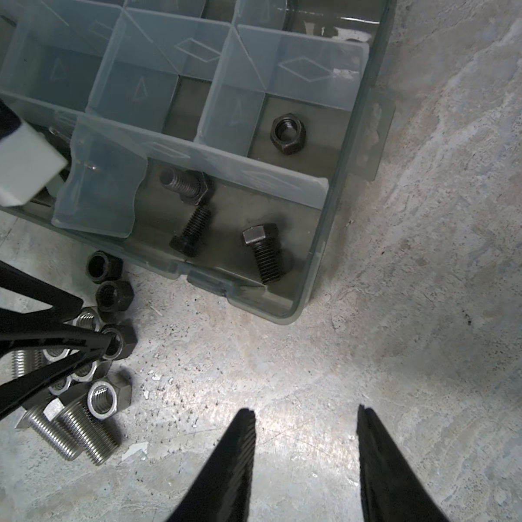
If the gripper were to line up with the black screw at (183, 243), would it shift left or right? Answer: Left
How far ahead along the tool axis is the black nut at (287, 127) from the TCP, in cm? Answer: Approximately 15.3 cm
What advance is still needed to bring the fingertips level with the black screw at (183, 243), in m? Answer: Approximately 0.111 m
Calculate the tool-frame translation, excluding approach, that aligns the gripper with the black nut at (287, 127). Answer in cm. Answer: 0.7 cm to the left and 7.1 cm up
